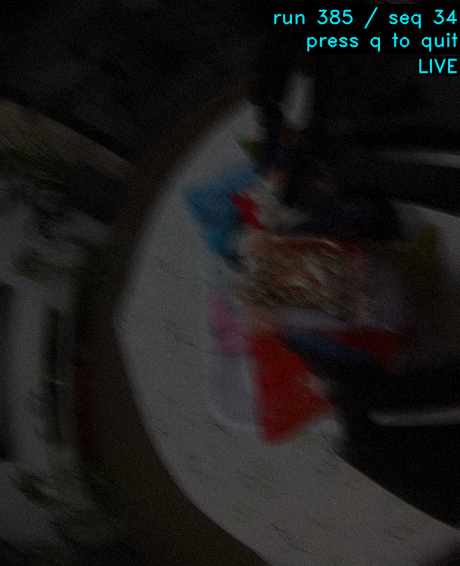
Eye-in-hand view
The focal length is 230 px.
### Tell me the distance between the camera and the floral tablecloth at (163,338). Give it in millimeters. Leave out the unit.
265

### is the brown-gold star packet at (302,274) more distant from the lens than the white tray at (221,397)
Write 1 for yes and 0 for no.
0

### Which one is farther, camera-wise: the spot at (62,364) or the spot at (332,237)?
spot at (62,364)

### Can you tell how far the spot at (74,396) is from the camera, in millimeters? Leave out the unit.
1197

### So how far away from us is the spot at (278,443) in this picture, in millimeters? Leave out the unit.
150

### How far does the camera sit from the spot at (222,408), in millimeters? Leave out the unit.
159

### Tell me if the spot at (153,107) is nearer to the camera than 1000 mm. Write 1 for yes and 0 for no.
0

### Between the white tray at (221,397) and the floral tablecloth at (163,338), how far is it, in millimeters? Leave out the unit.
128

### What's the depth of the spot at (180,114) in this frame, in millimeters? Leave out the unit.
1893

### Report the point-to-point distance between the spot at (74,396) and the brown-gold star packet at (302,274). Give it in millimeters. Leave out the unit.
1789

